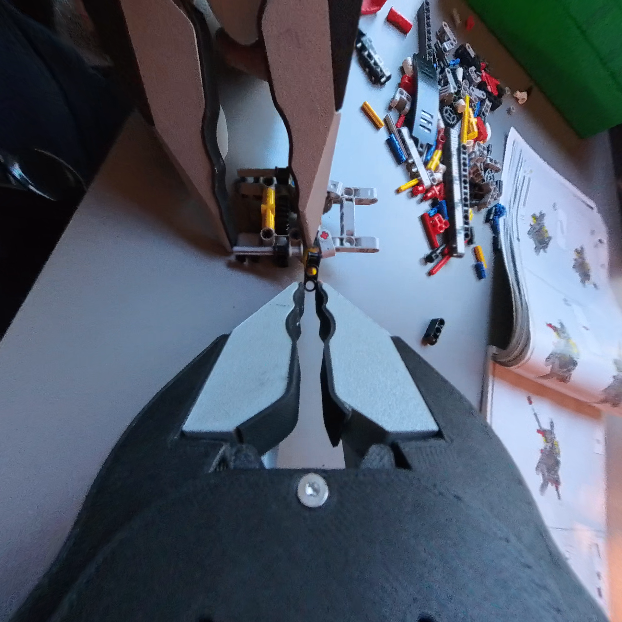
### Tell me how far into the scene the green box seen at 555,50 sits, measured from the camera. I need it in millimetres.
Around 294 millimetres

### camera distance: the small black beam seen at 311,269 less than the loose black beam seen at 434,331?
Yes

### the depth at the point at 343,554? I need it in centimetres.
Around 4.2 centimetres

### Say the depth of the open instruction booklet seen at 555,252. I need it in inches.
Around 11.5 inches

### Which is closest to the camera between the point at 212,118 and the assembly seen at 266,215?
The point at 212,118

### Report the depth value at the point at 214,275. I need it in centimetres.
Around 15.3 centimetres

